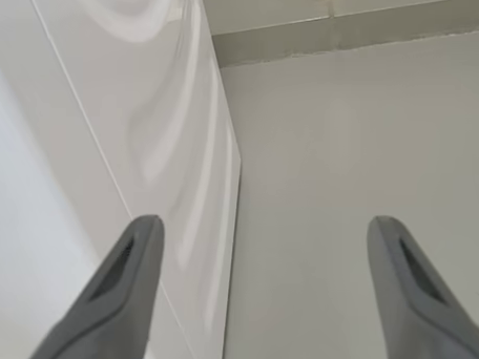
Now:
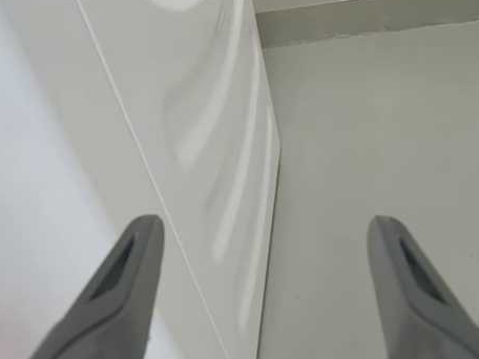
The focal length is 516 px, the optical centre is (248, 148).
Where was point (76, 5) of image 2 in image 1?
[50, 46]
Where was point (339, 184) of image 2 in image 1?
[297, 194]
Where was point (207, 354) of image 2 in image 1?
[174, 350]
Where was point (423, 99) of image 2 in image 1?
[373, 112]
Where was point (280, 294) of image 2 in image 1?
[244, 298]
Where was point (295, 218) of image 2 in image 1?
[257, 228]
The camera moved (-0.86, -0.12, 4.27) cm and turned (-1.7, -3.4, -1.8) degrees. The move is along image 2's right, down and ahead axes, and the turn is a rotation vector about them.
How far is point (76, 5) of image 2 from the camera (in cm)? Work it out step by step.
Match in image 1: (50, 46)
Lens distortion: small
With the camera's turn undone = (50, 46) rotated by (1.7, 3.4, 1.8) degrees = (87, 27)
Disparity in y = 27 - 5 = 22 px
Pixels from centre = 27 - 148 = -121 px
Depth = (focal length * move down - pixels from centre * move ahead) / disparity = (516 * (-0.12) - (-121) * 4.27) / 22 = (-61.92 - (-516.67)) / 22 = 454.75 / 22 = 20.7 cm
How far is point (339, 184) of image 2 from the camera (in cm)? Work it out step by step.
Match in image 1: (297, 194)
Lens distortion: small
With the camera's turn undone = (297, 194) rotated by (1.7, 3.4, 1.8) degrees = (327, 181)
Disparity in x = 327 - 339 = -12 px
Pixels from centre = 327 - 248 = 79 px
Depth = (focal length * move right - pixels from centre * move ahead) / disparity = (516 * (-0.86) - 79 * 4.27) / (-12) = (-443.76 - 337.33) / (-12) = -781.09 / (-12) = 65.1 cm
